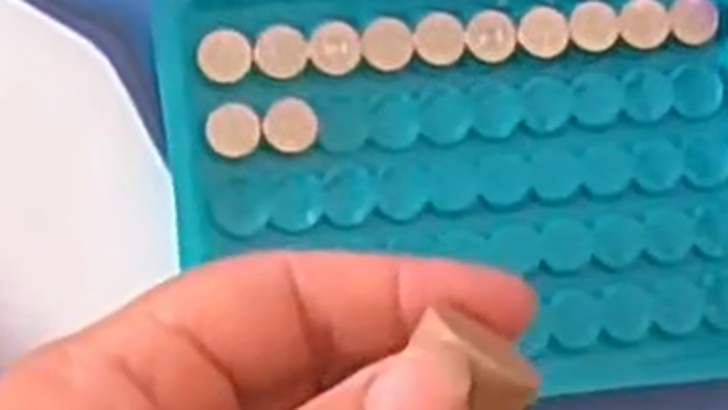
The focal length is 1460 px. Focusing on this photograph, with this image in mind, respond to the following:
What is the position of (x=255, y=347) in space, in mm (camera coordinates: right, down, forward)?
(-18, 23, 241)

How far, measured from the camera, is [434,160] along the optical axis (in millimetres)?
314

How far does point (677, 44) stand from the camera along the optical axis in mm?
321

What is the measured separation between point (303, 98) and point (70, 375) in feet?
0.330

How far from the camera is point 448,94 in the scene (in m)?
0.315

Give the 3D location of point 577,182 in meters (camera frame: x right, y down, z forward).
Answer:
(0.047, -0.005, 0.319)

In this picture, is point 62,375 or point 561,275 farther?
point 561,275

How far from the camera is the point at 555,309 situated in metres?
0.315

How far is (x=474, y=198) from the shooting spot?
31.5cm

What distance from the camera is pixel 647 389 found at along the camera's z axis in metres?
0.320

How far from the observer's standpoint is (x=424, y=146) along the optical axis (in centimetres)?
31.4

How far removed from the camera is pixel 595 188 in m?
0.319

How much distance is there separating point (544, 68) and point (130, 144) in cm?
9.1

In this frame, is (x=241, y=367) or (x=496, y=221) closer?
(x=241, y=367)

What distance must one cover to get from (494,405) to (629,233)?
9.8 cm

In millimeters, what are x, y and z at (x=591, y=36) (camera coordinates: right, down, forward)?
(50, -37, 318)

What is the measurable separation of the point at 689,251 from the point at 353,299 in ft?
0.342

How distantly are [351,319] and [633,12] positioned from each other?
0.373 ft

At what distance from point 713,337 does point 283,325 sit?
117mm

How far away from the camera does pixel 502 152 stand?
31.7 centimetres

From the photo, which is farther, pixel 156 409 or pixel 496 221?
pixel 496 221
